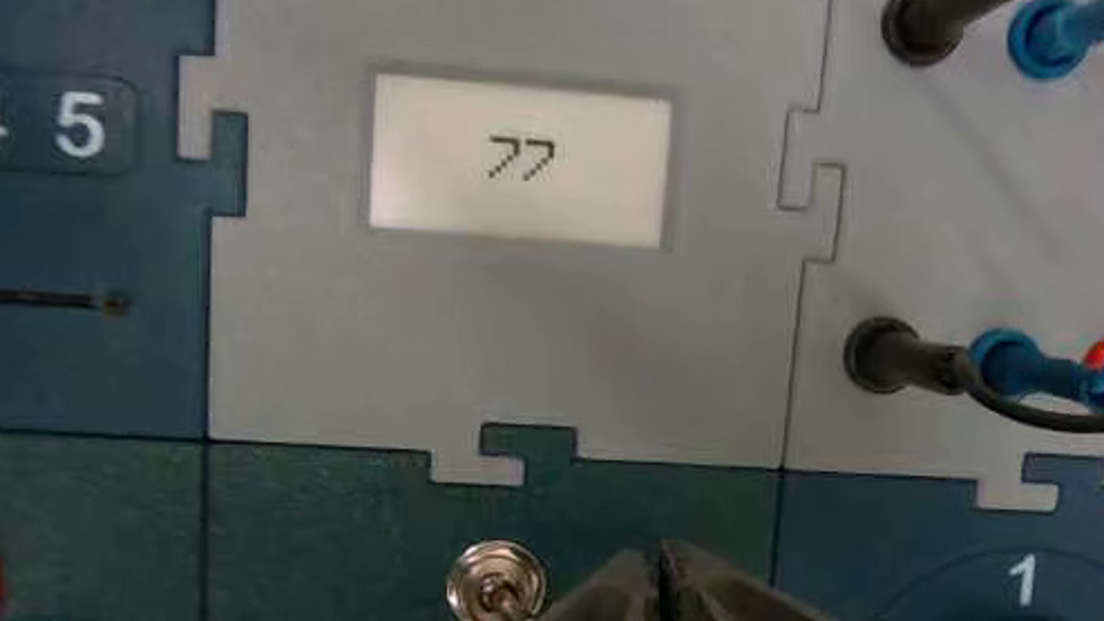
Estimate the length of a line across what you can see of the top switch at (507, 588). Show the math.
True span ≈ 1.8 cm
Edge pixels: (445, 588), (548, 588)
Apparent span = 548 − 445 = 103 px
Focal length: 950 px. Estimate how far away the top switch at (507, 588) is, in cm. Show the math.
Distance = focal length × true span / apparent span = 950 × 1.8 / 103 = 16.6 cm
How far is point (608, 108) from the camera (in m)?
0.16
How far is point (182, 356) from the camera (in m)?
0.16
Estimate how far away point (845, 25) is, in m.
0.16
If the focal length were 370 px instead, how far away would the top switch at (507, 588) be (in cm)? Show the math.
Distance = focal length × true span / apparent span = 370 × 1.8 / 103 = 6.5 cm
